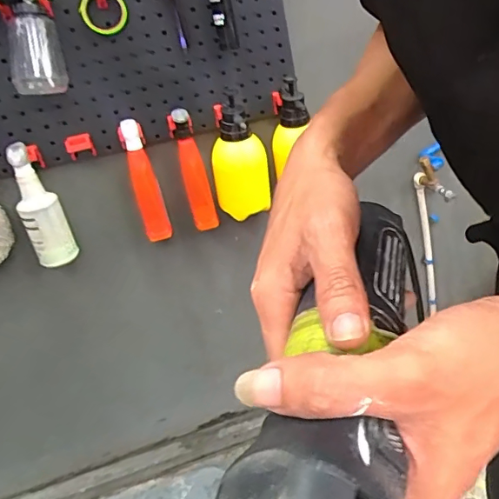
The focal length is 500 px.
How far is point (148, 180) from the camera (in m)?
1.122
